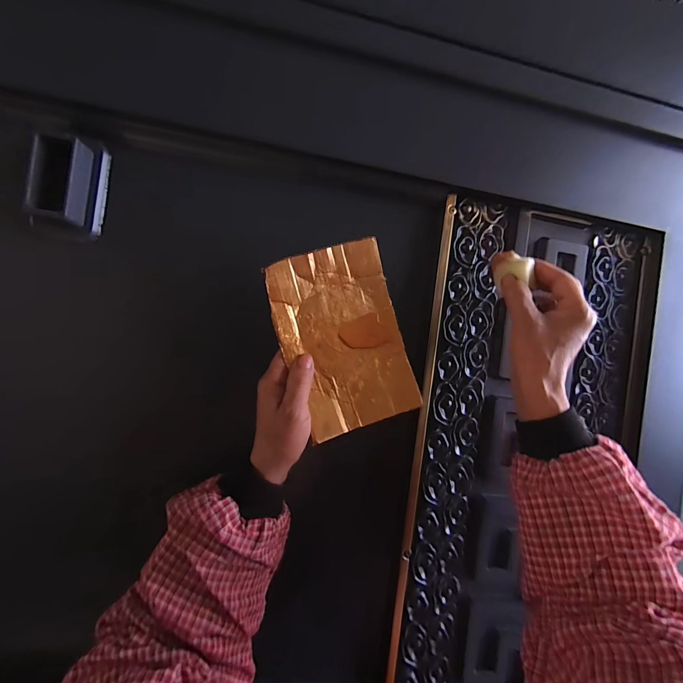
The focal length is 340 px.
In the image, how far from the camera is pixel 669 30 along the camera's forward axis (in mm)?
422

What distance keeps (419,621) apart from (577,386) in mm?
320

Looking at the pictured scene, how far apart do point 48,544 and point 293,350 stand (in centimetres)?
39.2

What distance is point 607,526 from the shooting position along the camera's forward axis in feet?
0.865

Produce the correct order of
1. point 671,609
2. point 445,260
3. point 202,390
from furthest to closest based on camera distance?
point 202,390, point 445,260, point 671,609

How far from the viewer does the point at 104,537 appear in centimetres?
47.4

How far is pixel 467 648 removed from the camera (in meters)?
0.379

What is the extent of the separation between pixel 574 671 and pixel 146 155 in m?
0.585

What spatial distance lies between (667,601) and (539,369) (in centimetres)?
18.2

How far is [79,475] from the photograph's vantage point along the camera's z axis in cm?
42.8

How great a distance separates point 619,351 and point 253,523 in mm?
447

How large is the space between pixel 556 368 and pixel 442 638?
12.75 inches

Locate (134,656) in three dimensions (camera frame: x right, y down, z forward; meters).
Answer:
(-0.156, 0.238, 0.257)

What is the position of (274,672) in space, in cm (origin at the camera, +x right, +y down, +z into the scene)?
(-12.4, 61.6, 63.5)

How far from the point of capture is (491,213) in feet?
1.268

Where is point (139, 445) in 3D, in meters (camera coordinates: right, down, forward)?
(-0.303, 0.156, 0.512)

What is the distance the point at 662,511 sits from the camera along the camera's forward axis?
0.879 ft

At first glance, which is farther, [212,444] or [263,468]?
[212,444]

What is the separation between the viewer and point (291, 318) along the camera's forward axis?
31.4 centimetres

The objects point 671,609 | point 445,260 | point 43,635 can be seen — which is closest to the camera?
point 671,609

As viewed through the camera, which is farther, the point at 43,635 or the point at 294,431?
the point at 43,635

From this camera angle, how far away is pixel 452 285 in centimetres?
38.0

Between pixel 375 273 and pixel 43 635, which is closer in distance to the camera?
pixel 375 273
